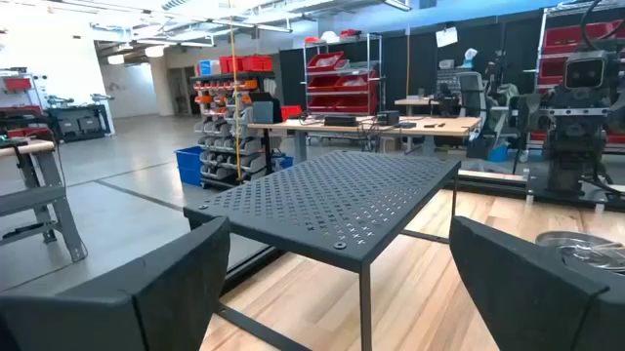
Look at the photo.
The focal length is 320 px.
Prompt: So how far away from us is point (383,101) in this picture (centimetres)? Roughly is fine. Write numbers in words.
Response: Four hundred forty-seven centimetres.

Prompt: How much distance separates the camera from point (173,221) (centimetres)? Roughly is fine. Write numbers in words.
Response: Two hundred seventy-four centimetres.

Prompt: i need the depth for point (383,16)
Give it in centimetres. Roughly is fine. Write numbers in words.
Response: Four hundred fifty-nine centimetres.

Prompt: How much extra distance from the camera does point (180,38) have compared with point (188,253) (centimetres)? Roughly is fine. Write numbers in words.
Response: Five hundred twenty-two centimetres.

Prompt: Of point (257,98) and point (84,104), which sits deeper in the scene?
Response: Point (84,104).

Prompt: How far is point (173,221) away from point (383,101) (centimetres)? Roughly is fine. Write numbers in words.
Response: Three hundred fifteen centimetres.

